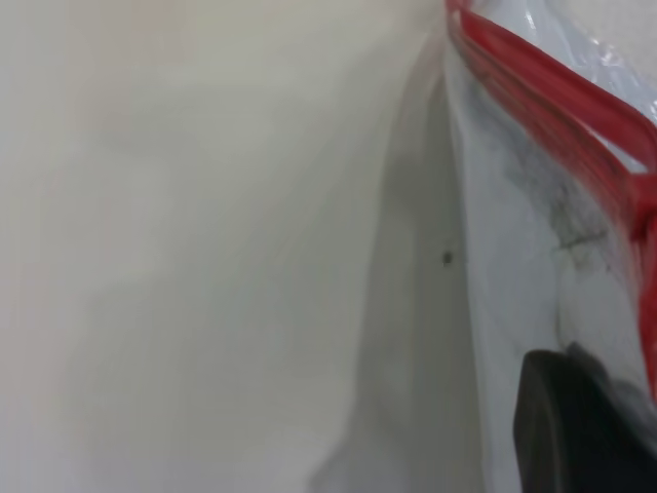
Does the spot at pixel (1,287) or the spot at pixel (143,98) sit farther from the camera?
the spot at pixel (143,98)
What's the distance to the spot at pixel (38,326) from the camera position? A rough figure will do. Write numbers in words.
twenty-five centimetres
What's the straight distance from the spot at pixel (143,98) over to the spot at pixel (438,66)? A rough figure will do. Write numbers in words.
fifteen centimetres
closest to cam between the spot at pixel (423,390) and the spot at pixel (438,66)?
the spot at pixel (423,390)
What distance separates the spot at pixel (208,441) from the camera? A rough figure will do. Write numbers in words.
twenty-four centimetres
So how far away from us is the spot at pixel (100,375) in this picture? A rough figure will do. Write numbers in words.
twenty-five centimetres
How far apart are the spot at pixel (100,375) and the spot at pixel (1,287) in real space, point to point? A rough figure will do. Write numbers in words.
six centimetres
